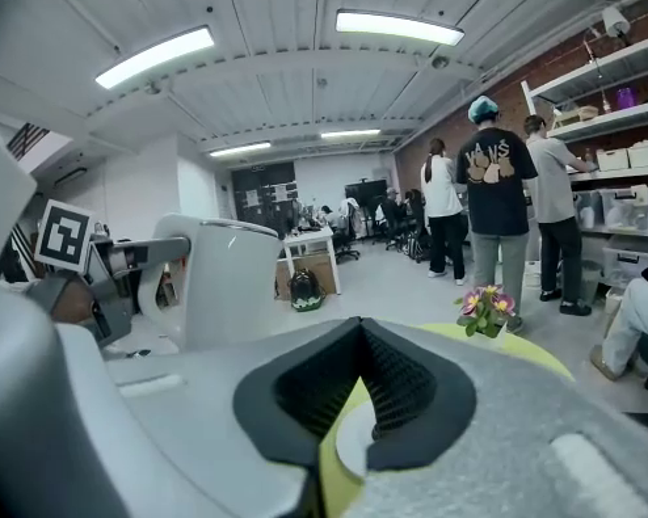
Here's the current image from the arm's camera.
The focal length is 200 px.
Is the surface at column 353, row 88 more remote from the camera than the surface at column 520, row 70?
Yes
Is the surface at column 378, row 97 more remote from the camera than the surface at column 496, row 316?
Yes
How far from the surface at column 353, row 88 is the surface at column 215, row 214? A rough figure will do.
Close to 3.6 m.
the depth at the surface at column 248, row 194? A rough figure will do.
Its depth is about 4.7 m.
